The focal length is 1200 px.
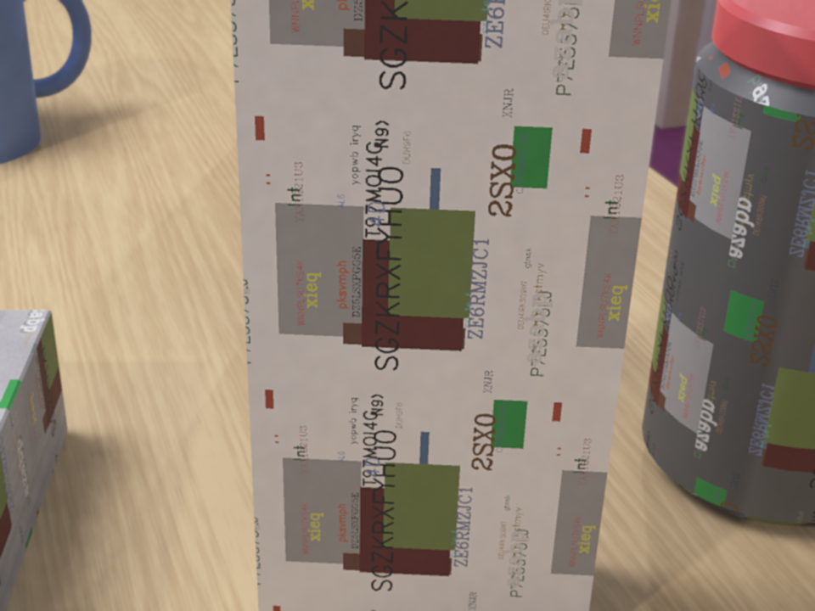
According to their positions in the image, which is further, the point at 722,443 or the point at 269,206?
the point at 722,443

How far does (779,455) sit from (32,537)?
0.724 ft

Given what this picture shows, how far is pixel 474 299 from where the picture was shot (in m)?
0.27

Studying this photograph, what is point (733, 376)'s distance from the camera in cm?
34.6

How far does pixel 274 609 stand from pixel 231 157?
336 millimetres

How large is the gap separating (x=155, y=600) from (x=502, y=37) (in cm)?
18.6

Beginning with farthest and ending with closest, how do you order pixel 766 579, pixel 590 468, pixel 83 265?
1. pixel 83 265
2. pixel 766 579
3. pixel 590 468

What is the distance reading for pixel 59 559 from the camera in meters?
0.35

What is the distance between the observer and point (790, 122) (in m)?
0.31

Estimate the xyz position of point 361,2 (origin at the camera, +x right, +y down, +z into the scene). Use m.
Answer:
(-0.009, -0.060, 0.239)

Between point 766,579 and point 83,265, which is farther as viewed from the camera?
point 83,265

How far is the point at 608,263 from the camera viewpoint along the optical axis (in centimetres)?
26.5

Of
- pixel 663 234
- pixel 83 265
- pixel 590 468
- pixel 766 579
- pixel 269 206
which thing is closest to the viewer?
pixel 269 206

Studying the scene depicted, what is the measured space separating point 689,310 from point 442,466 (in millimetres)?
102

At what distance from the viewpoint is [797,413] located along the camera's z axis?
1.123 feet

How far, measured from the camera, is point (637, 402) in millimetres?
426

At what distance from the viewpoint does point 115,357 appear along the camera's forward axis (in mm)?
443

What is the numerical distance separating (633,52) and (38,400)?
21.4 centimetres

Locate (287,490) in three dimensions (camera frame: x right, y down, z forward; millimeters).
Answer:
(-30, 46, 299)

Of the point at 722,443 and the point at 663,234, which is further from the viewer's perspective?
the point at 663,234

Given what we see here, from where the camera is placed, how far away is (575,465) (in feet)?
0.96

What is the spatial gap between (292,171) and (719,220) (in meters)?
0.13

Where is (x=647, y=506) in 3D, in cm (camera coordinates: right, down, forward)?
(7.5, 6.3, 37.5)
